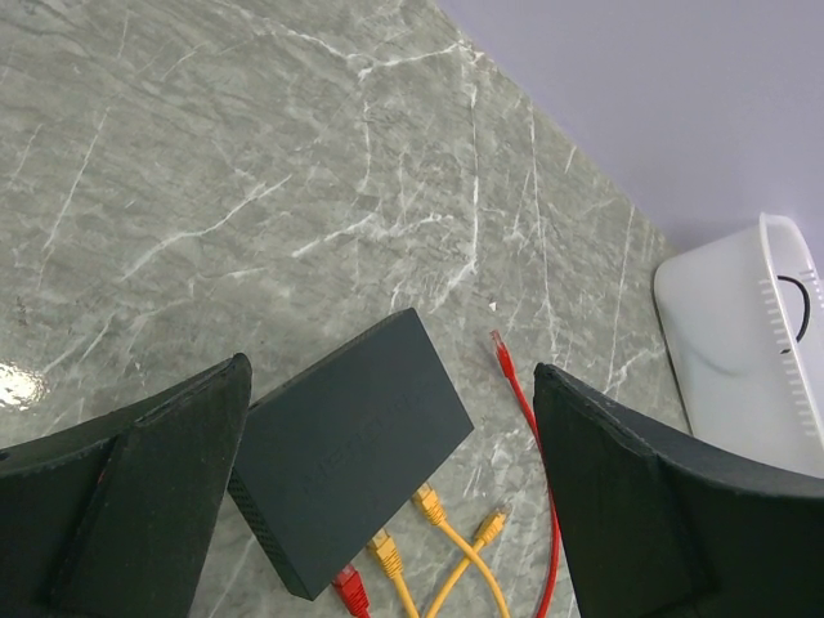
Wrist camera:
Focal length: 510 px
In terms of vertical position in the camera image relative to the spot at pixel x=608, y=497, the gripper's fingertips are further up.
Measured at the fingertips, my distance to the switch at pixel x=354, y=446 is 6.2 inches.
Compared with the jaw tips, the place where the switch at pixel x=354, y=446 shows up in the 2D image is lower.
